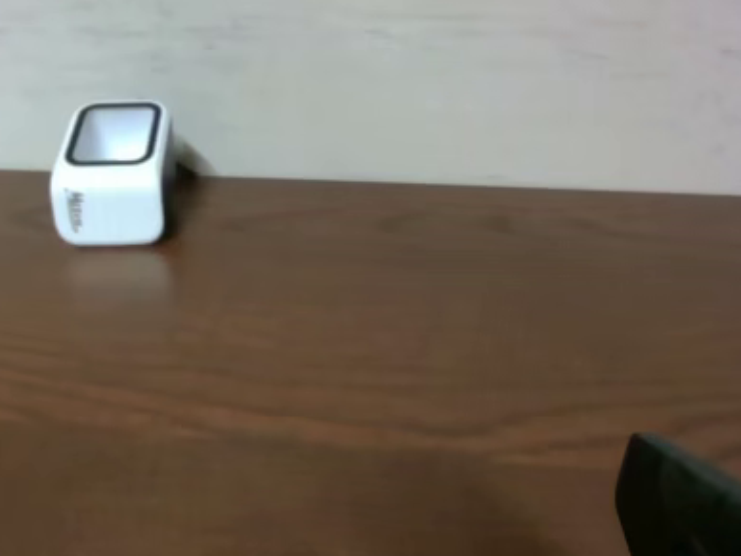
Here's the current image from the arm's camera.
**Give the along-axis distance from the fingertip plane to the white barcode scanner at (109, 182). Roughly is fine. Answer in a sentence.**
Along the tool axis, the white barcode scanner at (109, 182) sits beyond the tool tip by 39 centimeters.

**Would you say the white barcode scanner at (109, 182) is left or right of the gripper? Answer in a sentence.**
With respect to the fingers, the white barcode scanner at (109, 182) is located on the left.

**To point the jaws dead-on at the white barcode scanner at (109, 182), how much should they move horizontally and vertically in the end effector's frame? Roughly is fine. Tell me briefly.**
Shift 15 centimeters to the left and 7 centimeters down.

